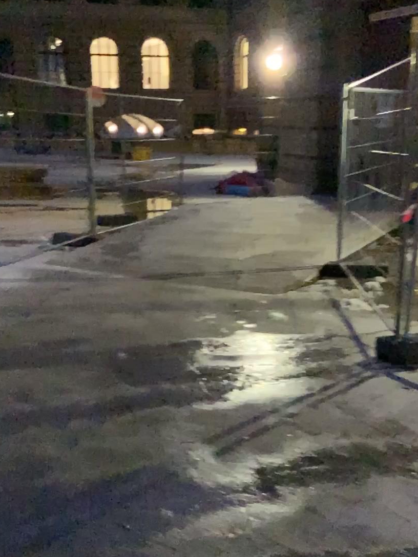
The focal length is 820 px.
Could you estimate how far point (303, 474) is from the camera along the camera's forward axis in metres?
3.55

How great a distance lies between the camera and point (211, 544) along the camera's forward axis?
2.93 m

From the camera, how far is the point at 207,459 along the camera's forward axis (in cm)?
371

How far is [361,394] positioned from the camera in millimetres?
4612

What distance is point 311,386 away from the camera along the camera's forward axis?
4.74 m

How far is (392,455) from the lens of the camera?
3771 millimetres

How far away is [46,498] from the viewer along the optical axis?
3273 millimetres

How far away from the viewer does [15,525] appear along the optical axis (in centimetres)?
304

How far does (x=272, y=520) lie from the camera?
312cm
